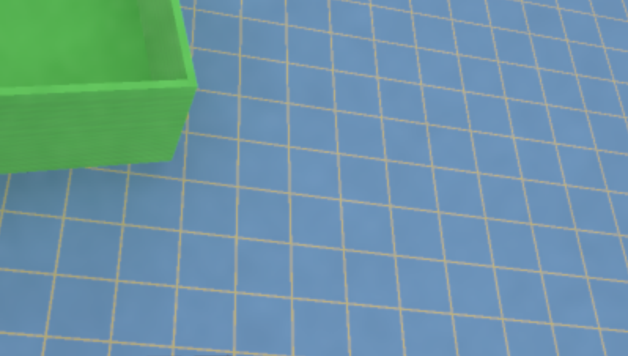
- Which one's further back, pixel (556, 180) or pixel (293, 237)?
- pixel (556, 180)
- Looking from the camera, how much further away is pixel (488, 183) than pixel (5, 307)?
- 7.8 cm
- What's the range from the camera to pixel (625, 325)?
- 27.7 cm
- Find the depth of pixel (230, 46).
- 27.7 cm
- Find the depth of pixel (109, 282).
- 22.2 cm
